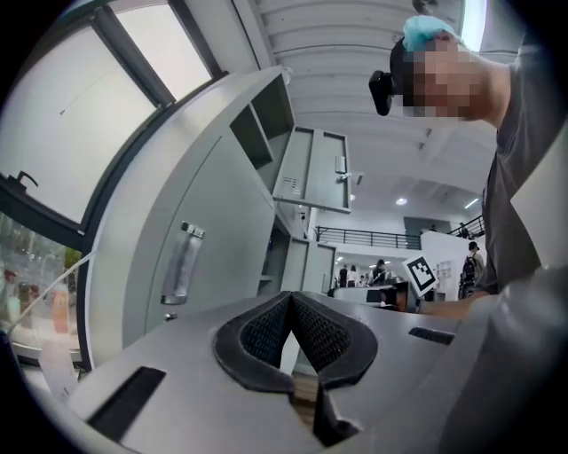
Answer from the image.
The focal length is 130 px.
Query: How far is the closed door at 203,231 from the surface at 335,301?
1) 38.0 centimeters
2) 4.4 centimeters
3) 9.1 centimeters
4) 18.5 centimeters
Result: 4
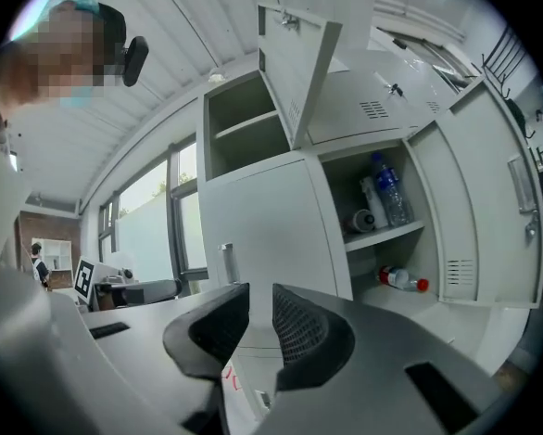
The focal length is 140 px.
Query: How far is the surface at 166,225 from the upright bottle at 390,192?
1) 180.0 centimeters
2) 84.6 centimeters
3) 18.7 centimeters
4) 39.8 centimeters
Result: 1
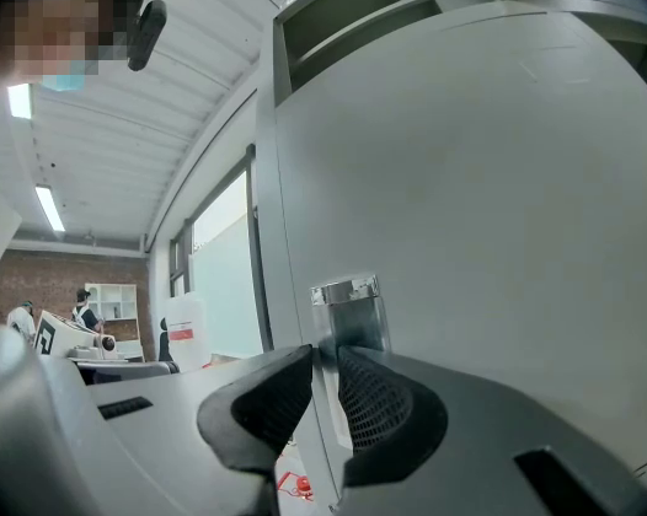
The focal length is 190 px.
Query: How far is the metal latch at 345,302 from the surface at 186,327?
1) 125.3 centimeters
2) 231.9 centimeters
Result: 1
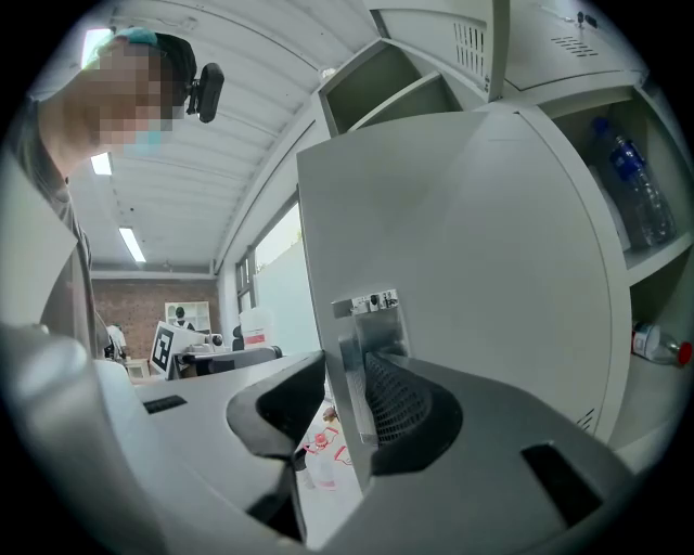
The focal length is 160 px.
Query: How far is the surface at 311,219 from the surface at 304,343?
1) 168.4 centimeters
2) 77.9 centimeters
Result: 1
